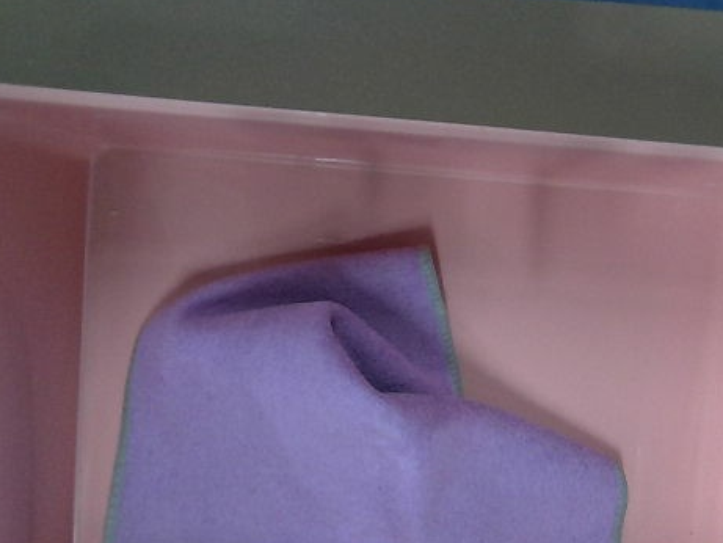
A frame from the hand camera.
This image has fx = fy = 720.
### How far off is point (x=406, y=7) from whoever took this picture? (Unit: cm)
31.3 cm

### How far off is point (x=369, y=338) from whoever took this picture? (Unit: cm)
30.2 cm

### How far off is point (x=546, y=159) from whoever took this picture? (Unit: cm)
25.1 cm

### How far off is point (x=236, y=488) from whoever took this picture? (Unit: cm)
31.3 cm

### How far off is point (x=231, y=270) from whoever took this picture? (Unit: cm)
32.1 cm

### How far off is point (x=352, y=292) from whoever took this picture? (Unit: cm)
31.5 cm

